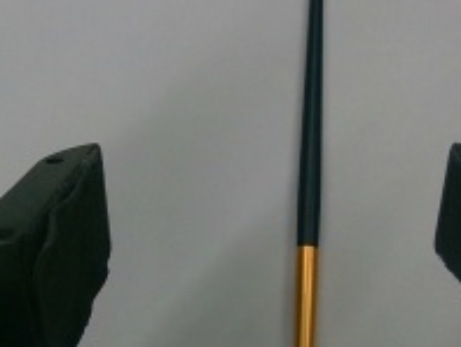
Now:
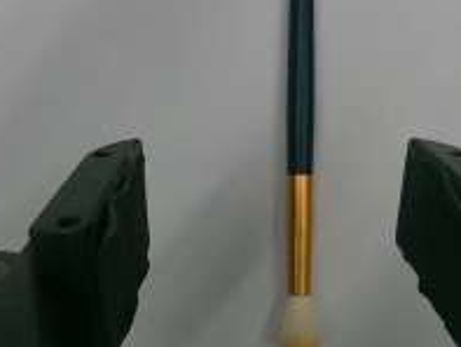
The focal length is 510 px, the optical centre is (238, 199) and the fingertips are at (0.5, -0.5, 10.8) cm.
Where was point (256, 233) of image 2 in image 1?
[265, 297]
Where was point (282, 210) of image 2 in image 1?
[290, 278]
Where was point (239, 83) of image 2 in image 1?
[256, 170]
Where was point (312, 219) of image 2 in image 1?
[317, 286]
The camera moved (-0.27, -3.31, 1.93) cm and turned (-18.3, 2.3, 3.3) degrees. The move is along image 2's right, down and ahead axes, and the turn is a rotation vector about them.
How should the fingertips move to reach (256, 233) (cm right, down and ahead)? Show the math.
In image 1: (265, 297)
Lens distortion: small
Without the rotation = (265, 297) rotated by (18.3, -2.3, -3.3) degrees = (245, 131)
Disparity in y = 131 - 233 = -102 px
Pixels from centre = 131 - 199 = -68 px
Depth = (focal length * move down - pixels from centre * move ahead) / disparity = (510 * (-3.31) - (-68) * 1.93) / (-102) = (-1688.1 - (-131.24)) / (-102) = -1556.86 / (-102) = 15.3 cm
Right of the camera = (x - centre x) * depth / focal length = (256 - 238) * 15.3 / 510 = 0.5 cm
Down from the camera = (y - centre y) * depth / focal length = (233 - 199) * 15.3 / 510 = 1.0 cm
Offset = (right, down, depth) - fingertips = (0.5, 1.0, 15.3) - (0.5, -0.5, 10.8) = (0.0, 1.5, 4.5) cm
Is that point where the fingertips would close? no
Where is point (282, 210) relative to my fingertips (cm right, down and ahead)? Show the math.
In image 1: (290, 278)
Lens distortion: small
Without the rotation = (290, 278) rotated by (18.3, -2.3, -3.3) degrees = (269, 111)
Disparity in y = 111 - 210 = -99 px
Pixels from centre = 111 - 199 = -88 px
Depth = (focal length * move down - pixels from centre * move ahead) / disparity = (510 * (-3.31) - (-88) * 1.93) / (-99) = (-1688.1 - (-169.84)) / (-99) = -1518.26 / (-99) = 15.3 cm
Right of the camera = (x - centre x) * depth / focal length = (282 - 238) * 15.3 / 510 = 1.3 cm
Down from the camera = (y - centre y) * depth / focal length = (210 - 199) * 15.3 / 510 = 0.3 cm
Offset = (right, down, depth) - fingertips = (1.3, 0.3, 15.3) - (0.5, -0.5, 10.8) = (0.8, 0.8, 4.5) cm
Is that point where the fingertips would close? no
